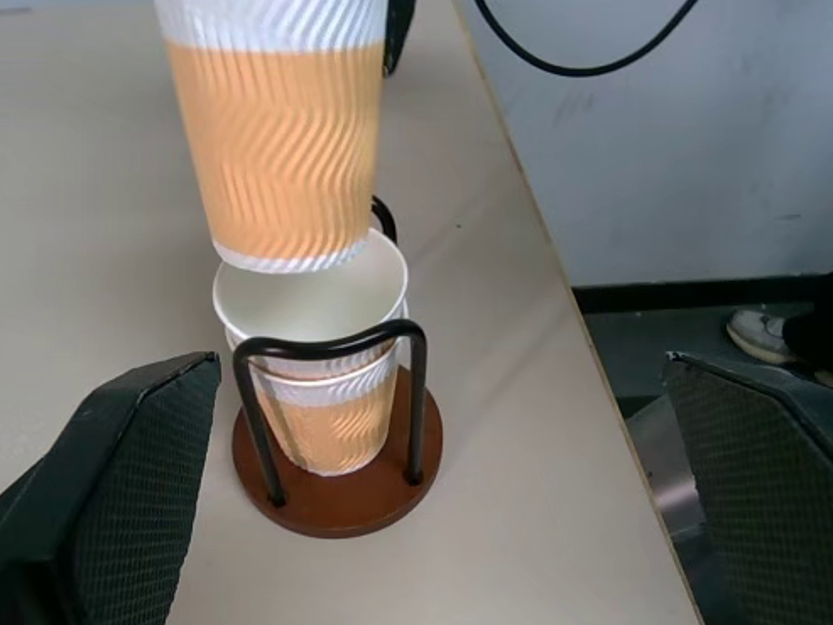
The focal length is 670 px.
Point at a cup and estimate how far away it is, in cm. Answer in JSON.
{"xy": [272, 43], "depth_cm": 17.5}
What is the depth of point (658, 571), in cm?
28.6
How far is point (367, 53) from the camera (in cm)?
19.0
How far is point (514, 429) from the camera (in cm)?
33.3
